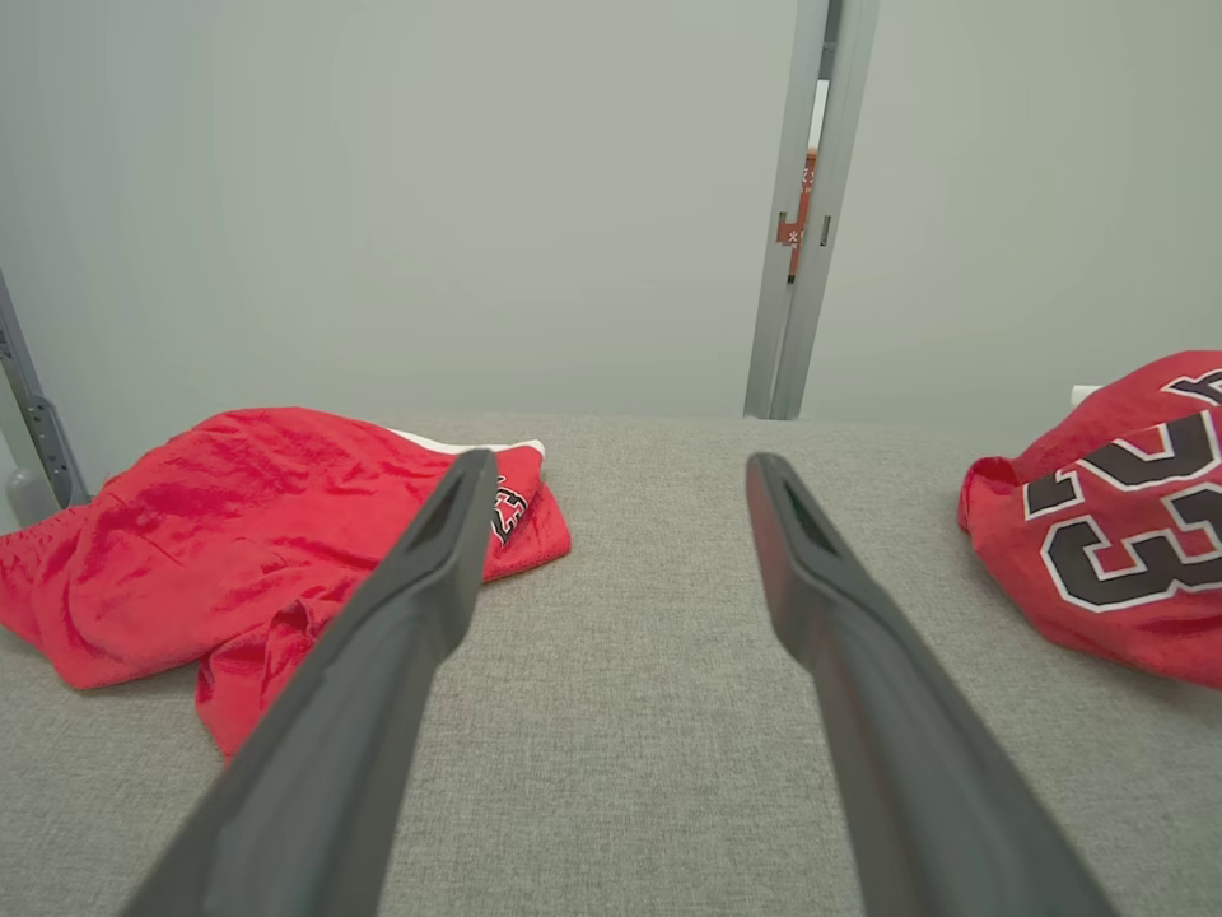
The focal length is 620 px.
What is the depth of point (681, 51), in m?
0.644
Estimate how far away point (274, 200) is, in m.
0.714
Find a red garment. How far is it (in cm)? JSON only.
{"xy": [203, 568], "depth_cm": 27.3}
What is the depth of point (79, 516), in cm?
31.2
